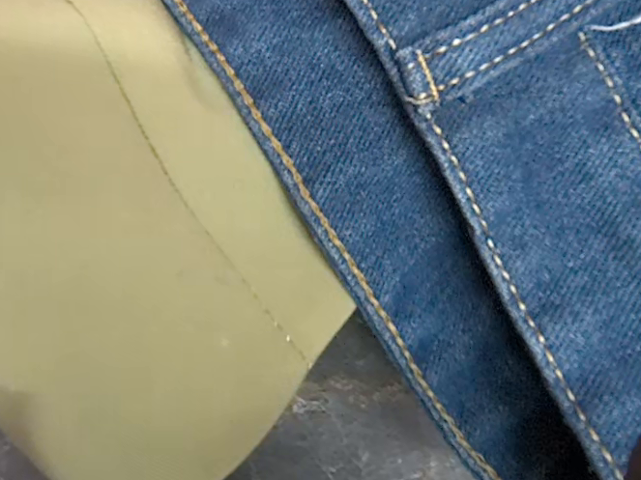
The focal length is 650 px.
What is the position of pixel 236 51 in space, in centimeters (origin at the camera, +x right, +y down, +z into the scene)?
(-1.8, -3.7, 13.0)

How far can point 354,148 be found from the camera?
0.433 feet

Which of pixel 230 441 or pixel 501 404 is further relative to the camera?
pixel 501 404

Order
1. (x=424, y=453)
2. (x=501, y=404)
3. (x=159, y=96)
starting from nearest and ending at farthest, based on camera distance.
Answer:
(x=159, y=96) < (x=501, y=404) < (x=424, y=453)

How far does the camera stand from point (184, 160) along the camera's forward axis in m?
0.124

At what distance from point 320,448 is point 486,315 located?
0.243 feet

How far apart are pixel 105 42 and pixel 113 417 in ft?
0.213

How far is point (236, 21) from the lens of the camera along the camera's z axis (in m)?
0.132

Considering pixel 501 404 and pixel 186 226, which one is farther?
pixel 501 404

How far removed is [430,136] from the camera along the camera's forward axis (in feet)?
0.412

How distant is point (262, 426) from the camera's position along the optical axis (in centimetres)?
13.1

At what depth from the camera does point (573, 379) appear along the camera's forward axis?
0.427 ft

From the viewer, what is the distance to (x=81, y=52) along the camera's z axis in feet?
0.389

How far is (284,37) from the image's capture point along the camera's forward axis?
0.429 ft

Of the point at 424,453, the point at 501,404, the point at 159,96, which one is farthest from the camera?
the point at 424,453

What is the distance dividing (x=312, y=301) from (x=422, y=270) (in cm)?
2.5

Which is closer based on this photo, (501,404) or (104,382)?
(104,382)

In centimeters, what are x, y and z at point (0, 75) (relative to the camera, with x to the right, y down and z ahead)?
(-5.8, -2.8, 11.3)

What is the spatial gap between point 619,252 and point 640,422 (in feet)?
0.093

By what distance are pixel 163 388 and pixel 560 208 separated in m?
0.082

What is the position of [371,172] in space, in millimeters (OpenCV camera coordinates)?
(10, -14, 134)

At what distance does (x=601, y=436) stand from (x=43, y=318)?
10.3 centimetres

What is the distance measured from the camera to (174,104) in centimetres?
12.4
